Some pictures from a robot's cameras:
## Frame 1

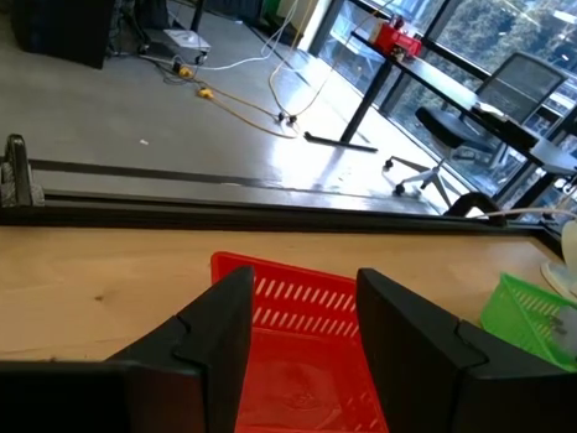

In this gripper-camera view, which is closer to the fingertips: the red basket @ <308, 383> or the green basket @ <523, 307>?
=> the red basket
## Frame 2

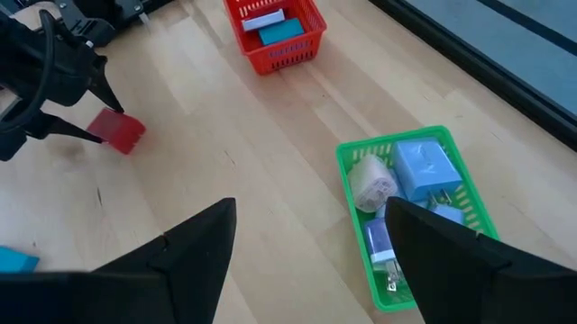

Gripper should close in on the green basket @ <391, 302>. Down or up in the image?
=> down
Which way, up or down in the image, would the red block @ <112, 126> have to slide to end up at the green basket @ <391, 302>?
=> down
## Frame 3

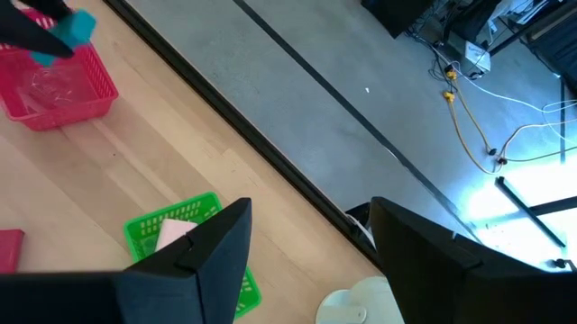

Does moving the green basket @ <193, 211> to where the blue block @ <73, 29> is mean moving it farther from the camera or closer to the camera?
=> closer
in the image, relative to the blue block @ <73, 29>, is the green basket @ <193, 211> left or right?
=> right
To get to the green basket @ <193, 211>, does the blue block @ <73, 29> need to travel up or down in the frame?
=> down
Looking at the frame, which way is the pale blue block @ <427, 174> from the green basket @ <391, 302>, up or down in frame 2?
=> up
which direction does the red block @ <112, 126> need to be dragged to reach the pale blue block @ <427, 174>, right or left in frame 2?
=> right
